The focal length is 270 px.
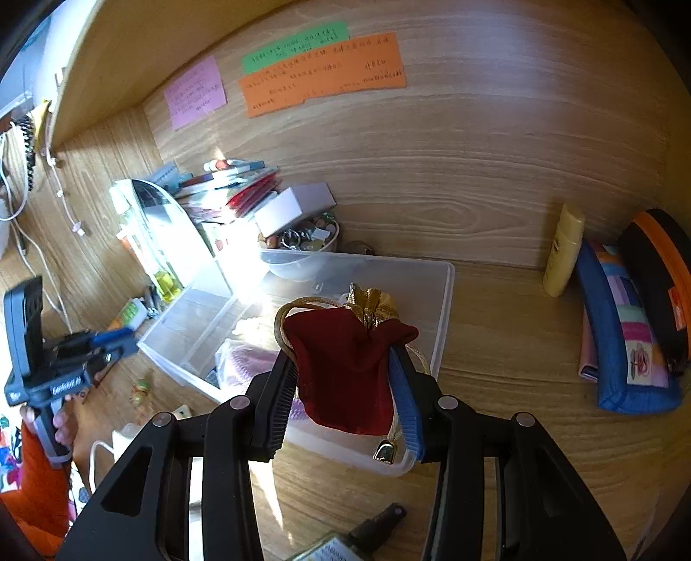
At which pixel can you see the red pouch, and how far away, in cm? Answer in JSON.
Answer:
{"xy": [346, 367], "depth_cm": 11.1}

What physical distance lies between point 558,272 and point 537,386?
0.407 ft

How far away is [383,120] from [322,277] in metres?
0.182

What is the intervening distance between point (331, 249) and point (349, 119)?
0.153 m

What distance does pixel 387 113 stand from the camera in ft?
0.765

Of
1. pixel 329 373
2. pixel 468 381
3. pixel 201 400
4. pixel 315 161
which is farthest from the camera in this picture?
pixel 315 161

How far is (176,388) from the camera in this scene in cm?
25.2

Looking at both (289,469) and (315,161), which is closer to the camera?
(289,469)

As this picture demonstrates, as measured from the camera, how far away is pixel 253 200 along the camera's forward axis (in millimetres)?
301

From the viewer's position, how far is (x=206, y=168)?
0.361 metres

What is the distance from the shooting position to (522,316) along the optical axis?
0.750 feet

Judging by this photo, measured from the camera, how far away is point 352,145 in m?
0.274

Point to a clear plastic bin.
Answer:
[445, 302]

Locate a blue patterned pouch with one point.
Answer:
(622,345)

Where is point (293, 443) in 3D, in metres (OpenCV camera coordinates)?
(-0.038, 0.126, 0.188)

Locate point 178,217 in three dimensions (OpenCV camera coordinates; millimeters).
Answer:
(-202, -88, 279)

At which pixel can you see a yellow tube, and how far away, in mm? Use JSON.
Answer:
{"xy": [564, 250], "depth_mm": 194}

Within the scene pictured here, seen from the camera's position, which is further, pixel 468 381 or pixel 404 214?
pixel 404 214

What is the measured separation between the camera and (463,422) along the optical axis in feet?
0.217

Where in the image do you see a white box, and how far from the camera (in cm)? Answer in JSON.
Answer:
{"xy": [294, 207], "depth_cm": 27.8}

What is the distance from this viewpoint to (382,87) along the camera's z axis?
0.213m

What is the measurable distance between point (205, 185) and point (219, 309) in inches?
6.52

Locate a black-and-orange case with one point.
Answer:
(661, 281)
